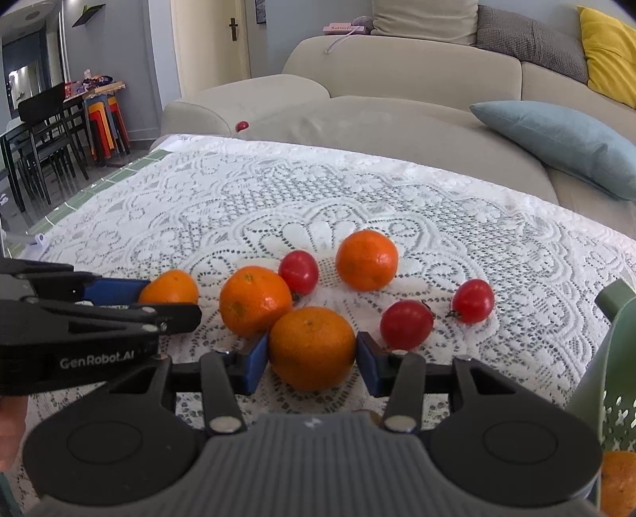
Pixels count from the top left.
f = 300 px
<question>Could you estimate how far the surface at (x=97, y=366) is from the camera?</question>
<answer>0.081 m</answer>
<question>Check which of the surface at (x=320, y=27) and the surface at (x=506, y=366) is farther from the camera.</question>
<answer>the surface at (x=320, y=27)</answer>
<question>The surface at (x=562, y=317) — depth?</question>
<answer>0.179 m</answer>
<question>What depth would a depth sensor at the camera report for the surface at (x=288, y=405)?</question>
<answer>0.152 m</answer>
